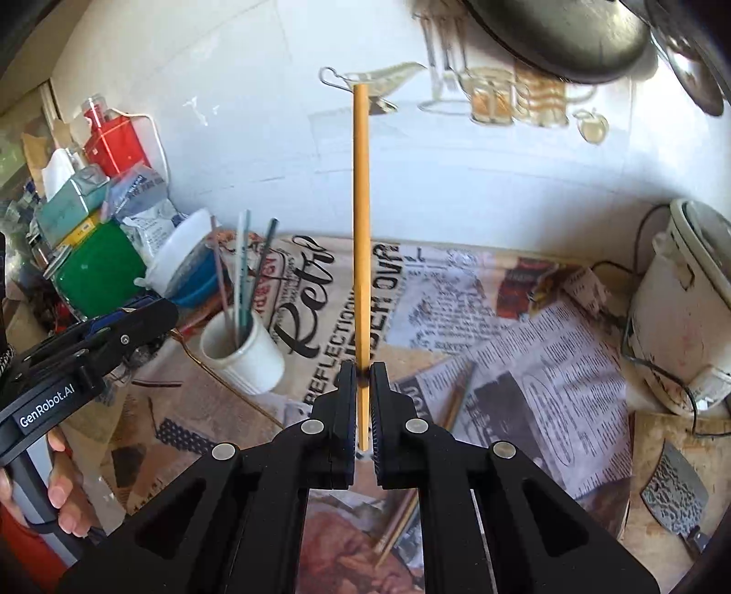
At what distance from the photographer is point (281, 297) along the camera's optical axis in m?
0.480

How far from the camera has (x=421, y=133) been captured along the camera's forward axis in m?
0.307

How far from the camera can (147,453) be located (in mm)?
308

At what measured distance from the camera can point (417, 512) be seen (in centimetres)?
22.7

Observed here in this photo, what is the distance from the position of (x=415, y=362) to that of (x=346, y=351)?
9.6 centimetres

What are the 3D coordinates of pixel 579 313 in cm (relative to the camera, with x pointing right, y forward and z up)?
(33.8, 33.3, -1.8)

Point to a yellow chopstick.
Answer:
[361,229]

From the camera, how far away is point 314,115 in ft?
1.067

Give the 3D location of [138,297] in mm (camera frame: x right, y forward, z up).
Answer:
(-457, 459, 10)

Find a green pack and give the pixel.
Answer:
(96,269)

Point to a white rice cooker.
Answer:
(685, 301)

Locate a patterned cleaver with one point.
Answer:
(676, 494)

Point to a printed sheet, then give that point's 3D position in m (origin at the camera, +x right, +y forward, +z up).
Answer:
(319, 274), at (-0.068, 0.501, 0.049)

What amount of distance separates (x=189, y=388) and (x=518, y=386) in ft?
1.567

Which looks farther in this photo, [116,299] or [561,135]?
[116,299]

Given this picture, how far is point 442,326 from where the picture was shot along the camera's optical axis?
376 millimetres

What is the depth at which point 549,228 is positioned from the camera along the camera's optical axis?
0.334 metres

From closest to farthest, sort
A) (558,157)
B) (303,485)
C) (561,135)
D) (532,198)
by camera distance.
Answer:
1. (303,485)
2. (561,135)
3. (558,157)
4. (532,198)

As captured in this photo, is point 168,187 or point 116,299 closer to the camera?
point 116,299

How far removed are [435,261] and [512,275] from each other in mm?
135

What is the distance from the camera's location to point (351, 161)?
0.369 m

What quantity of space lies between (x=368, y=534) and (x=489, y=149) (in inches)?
18.32

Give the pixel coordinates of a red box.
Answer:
[114, 142]
